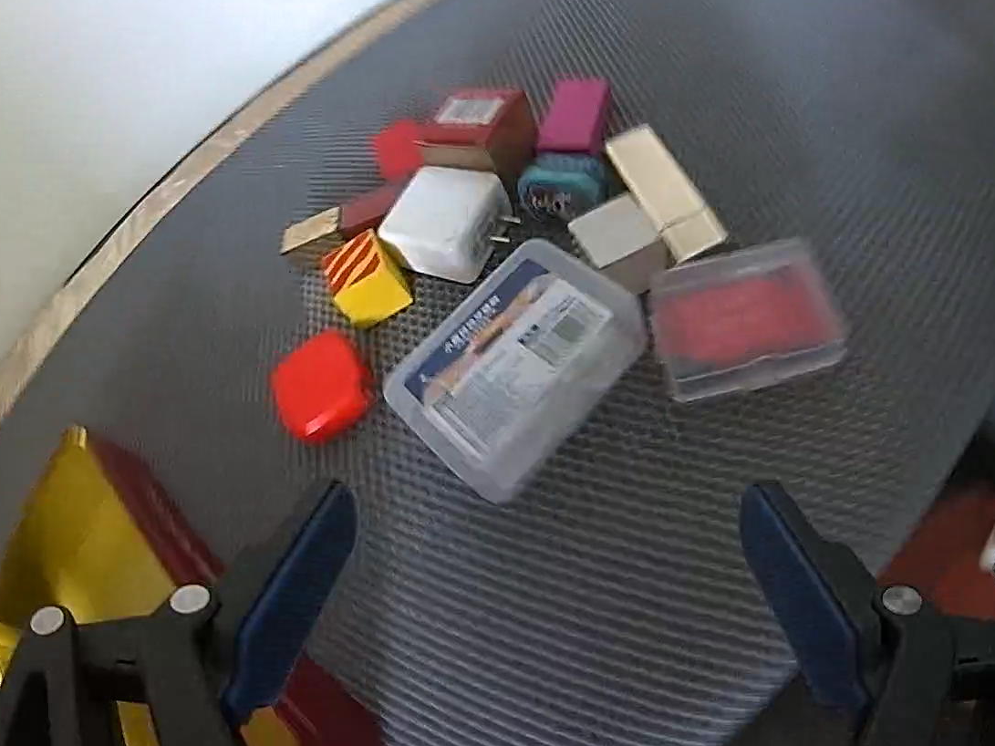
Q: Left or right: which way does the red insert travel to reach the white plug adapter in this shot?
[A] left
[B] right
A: A
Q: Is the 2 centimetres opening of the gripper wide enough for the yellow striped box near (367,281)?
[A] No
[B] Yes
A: A
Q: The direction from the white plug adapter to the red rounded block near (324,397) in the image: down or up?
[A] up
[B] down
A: B
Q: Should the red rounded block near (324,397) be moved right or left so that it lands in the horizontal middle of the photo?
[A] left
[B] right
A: B
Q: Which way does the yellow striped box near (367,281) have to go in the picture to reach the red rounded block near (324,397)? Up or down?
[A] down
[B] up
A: A
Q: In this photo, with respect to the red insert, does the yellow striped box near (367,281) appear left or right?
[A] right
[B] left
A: B
